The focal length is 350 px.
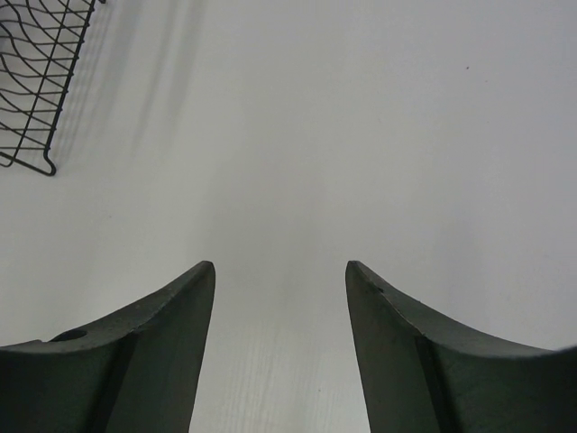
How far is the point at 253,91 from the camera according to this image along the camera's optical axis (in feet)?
1.40

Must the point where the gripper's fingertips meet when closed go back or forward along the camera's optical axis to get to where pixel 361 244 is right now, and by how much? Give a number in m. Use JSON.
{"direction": "forward", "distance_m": 0.208}

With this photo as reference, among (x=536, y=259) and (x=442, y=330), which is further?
(x=536, y=259)

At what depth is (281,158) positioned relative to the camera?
0.40 metres

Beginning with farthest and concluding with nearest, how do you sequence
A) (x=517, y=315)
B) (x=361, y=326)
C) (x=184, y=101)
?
1. (x=184, y=101)
2. (x=517, y=315)
3. (x=361, y=326)

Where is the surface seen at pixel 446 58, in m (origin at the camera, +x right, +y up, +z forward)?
(0.186, 0.189, 0.410)

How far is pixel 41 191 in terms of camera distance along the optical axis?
42.1 centimetres

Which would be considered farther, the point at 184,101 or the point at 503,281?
the point at 184,101

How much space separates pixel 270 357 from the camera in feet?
1.10

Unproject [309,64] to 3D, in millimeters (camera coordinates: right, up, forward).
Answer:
(26, 189, 430)

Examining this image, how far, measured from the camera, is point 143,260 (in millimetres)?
379

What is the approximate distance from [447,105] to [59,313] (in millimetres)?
479

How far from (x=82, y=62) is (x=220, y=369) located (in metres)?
0.44

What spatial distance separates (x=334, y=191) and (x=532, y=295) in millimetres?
211

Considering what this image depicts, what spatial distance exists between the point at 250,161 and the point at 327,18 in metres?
0.22

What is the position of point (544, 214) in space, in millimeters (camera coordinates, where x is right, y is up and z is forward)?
(253, 5, 345)

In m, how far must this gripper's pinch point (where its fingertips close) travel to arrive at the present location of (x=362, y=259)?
0.22

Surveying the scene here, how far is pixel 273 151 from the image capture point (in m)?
0.40

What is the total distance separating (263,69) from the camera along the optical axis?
43.5cm

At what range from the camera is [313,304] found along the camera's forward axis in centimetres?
34.5

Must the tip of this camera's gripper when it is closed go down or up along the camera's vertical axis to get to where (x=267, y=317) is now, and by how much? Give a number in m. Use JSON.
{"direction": "down", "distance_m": 0.076}

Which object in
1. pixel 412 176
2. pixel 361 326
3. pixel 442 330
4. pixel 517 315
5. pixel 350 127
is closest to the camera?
pixel 442 330

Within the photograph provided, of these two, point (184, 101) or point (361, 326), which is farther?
point (184, 101)

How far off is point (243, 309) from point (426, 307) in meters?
0.28

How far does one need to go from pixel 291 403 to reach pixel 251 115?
0.31 meters

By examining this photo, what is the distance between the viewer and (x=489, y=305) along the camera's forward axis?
0.33 m

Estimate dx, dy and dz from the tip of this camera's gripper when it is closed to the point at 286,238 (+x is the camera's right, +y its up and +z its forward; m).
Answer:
(0.002, 0.000, 0.219)
